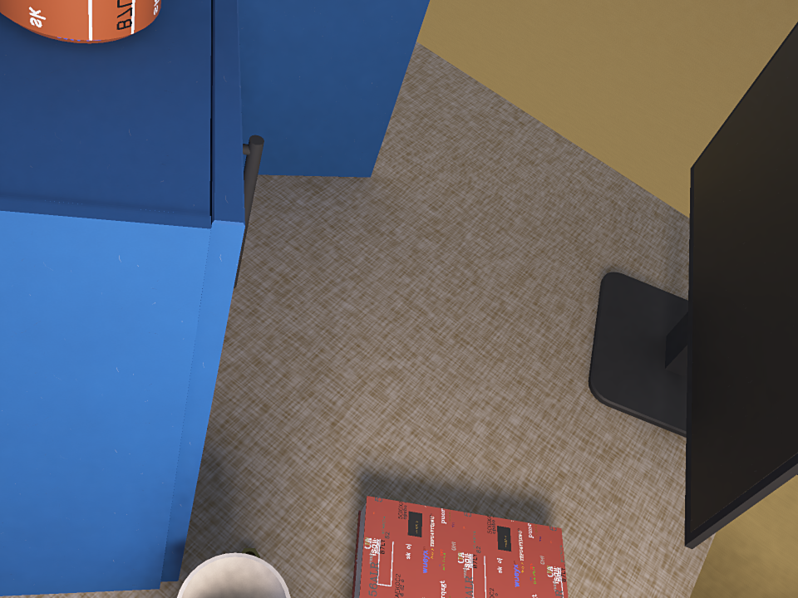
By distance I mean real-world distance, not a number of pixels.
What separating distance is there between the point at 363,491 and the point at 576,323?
0.370m

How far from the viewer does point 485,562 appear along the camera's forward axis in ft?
2.336

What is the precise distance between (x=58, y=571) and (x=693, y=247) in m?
0.787

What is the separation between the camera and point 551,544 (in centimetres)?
74.2

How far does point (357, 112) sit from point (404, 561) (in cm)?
52.2

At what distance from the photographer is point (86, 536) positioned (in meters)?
0.555

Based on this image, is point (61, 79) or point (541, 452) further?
point (541, 452)

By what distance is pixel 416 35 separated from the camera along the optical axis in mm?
883

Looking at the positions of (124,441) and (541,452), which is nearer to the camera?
(124,441)

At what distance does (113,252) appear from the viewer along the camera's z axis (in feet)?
1.108

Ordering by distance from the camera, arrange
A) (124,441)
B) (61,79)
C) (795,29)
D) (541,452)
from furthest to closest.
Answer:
(795,29), (541,452), (124,441), (61,79)

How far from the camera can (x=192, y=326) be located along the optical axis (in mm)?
386

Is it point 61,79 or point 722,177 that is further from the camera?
point 722,177

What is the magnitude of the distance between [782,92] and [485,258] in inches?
15.40

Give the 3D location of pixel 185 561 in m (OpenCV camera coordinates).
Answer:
(-0.180, 0.222, 0.673)

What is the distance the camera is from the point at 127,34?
392 millimetres

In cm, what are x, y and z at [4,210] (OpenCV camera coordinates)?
(-15.4, -3.5, 31.2)

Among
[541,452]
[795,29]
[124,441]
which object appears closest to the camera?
[124,441]

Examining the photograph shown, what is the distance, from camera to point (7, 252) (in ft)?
1.080

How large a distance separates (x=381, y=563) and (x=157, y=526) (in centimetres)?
21.1

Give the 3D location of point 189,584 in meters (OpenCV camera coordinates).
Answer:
(-0.147, 0.199, 0.556)

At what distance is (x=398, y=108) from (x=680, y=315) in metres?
0.489

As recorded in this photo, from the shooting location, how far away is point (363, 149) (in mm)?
1000
